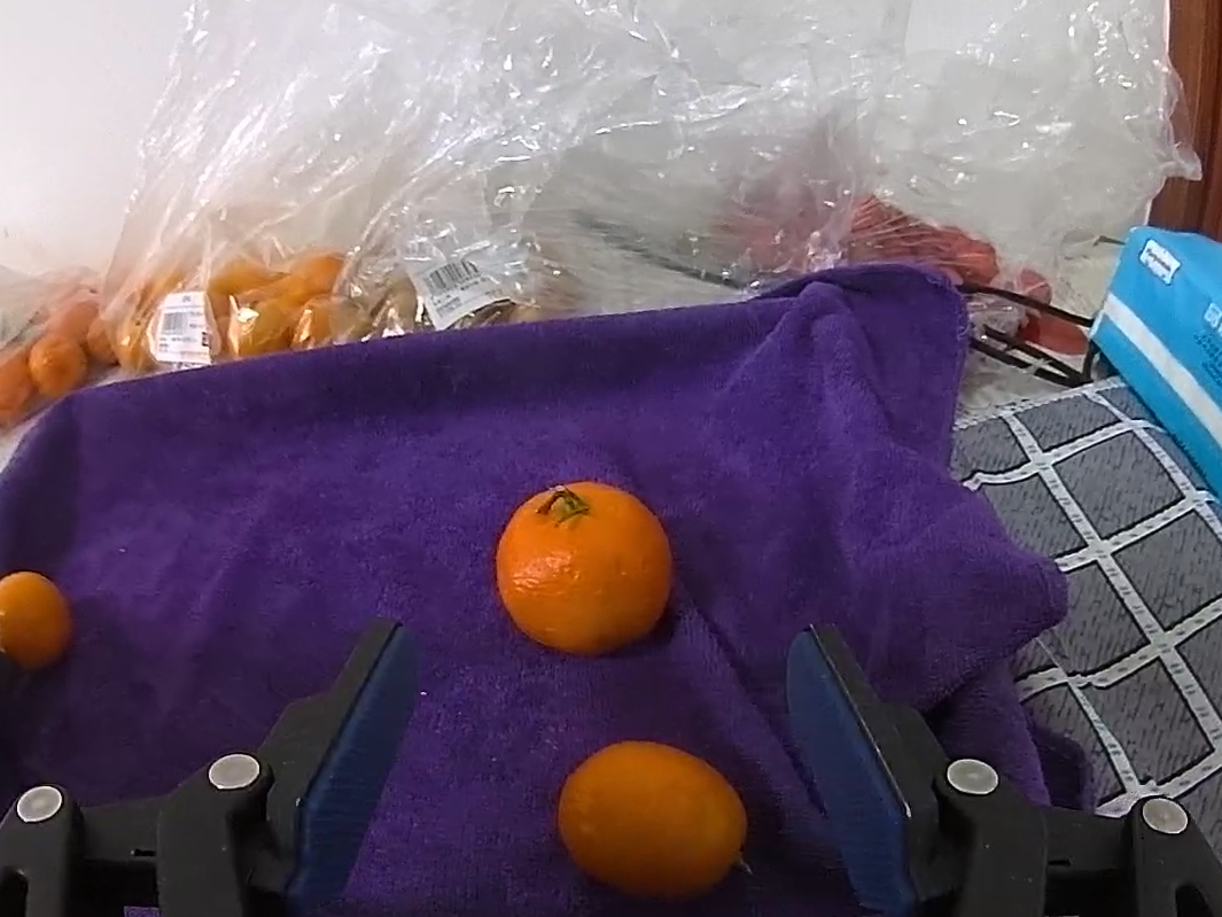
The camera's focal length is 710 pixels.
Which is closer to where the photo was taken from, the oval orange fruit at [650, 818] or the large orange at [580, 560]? oval orange fruit
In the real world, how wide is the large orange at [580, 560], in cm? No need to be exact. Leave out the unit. 4
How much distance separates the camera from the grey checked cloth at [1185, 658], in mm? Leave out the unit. 136
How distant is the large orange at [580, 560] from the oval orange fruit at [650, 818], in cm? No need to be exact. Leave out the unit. 6
